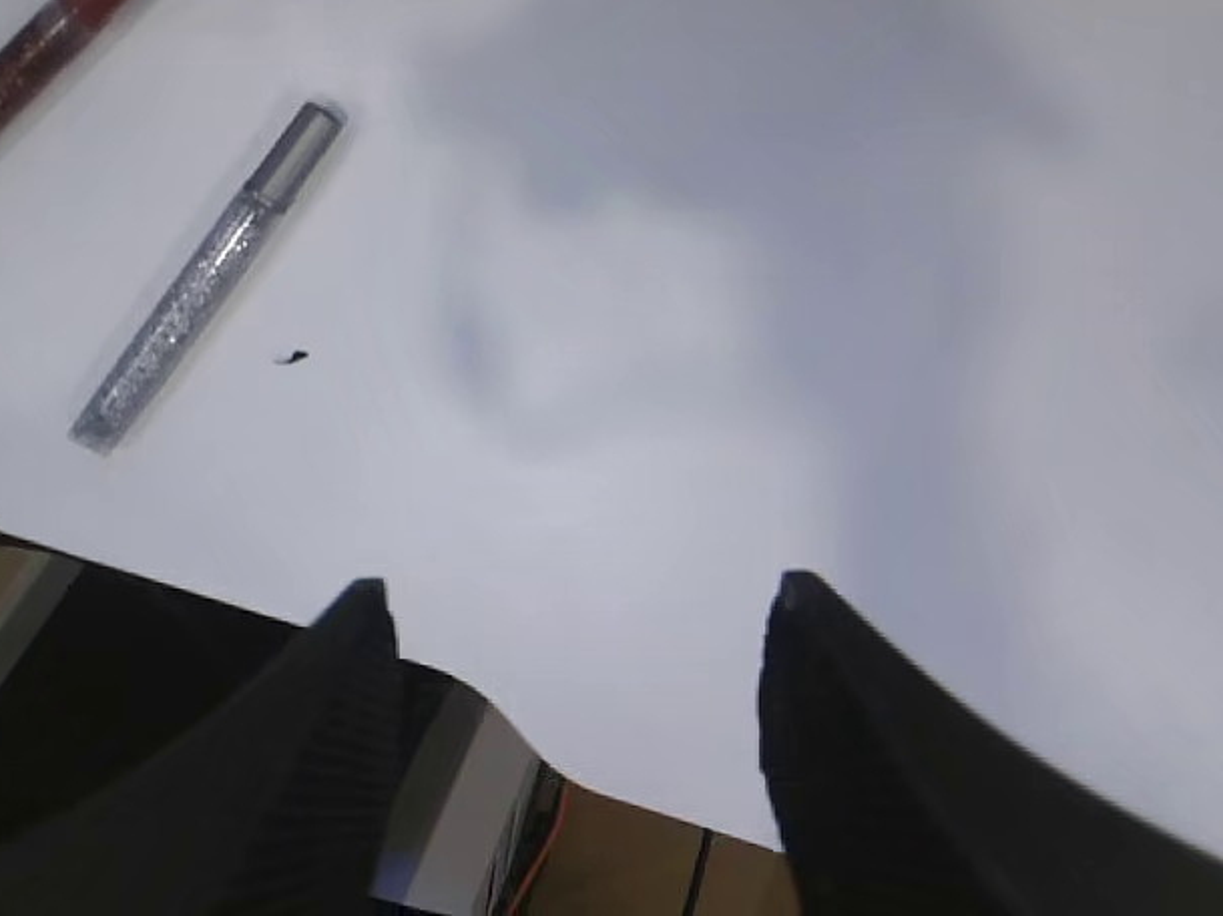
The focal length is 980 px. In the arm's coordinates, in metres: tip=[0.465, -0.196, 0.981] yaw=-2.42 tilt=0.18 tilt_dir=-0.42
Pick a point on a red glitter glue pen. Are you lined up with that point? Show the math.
Red glitter glue pen: pixel (11, 81)
Spot straight below the gripper: (609, 318)
Gap right in the image: about -0.175 m
Gap up in the image: about 0.070 m
Image right, in the arm's axes = (cos(yaw), sin(yaw)) = (cos(-2.42), sin(-2.42)) = (-0.751, -0.661)
Image up, in the arm's axes = (-sin(yaw), cos(yaw)) = (0.661, -0.751)
Move = gap right * image right + gap up * image up = -0.175 * (-0.751, -0.661) + 0.070 * (0.661, -0.751) = (0.178, 0.063) m
Target = tip + move = (0.465, -0.196) + (0.178, 0.063) = (0.643, -0.133) m
Length of the move = sqrt(0.178^2 + 0.063^2) = 0.189 m
Lined up (within 0.02 m)? 0.189 >= 0.02, so no
